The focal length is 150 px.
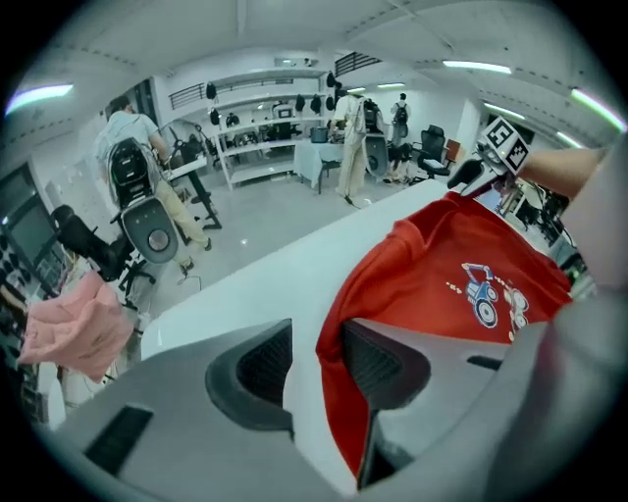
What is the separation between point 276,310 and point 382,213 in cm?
23.9

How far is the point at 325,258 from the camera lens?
19.0 centimetres

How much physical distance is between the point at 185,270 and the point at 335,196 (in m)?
1.955

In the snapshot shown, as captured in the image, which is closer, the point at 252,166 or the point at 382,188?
the point at 382,188

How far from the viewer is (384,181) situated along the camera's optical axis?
2411mm

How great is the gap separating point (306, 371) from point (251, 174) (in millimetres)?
2957

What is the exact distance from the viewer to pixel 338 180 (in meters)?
2.384

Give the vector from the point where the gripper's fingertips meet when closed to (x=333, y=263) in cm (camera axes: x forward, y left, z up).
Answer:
(7.4, -1.2, 3.5)

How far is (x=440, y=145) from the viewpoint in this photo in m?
1.871

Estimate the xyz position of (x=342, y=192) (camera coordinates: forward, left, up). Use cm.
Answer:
(195.3, -35.7, 76.9)

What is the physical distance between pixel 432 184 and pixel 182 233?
2045 mm

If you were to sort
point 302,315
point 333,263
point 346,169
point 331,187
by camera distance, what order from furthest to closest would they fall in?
point 331,187, point 346,169, point 333,263, point 302,315

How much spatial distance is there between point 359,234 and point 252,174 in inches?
111.37

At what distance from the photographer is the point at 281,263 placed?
0.607 feet

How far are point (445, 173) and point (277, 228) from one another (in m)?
2.806

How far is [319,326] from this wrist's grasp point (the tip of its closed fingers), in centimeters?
3.1

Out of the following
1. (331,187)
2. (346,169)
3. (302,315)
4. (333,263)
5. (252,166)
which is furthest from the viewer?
(252,166)

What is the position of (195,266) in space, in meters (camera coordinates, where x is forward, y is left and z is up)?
(1.175, 1.151, -0.170)

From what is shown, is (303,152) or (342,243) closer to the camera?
(342,243)

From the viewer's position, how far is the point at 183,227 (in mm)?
1066

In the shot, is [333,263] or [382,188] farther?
[382,188]

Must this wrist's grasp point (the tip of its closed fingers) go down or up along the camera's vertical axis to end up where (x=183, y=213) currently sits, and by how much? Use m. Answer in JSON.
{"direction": "up", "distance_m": 0.357}

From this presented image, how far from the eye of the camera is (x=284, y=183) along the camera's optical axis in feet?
7.745

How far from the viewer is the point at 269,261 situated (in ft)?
0.615

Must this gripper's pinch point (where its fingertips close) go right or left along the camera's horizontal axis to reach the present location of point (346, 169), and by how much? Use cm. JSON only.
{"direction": "right", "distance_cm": 36.2}

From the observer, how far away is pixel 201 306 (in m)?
0.141

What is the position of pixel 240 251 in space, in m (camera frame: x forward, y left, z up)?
(1.304, 0.714, -0.029)
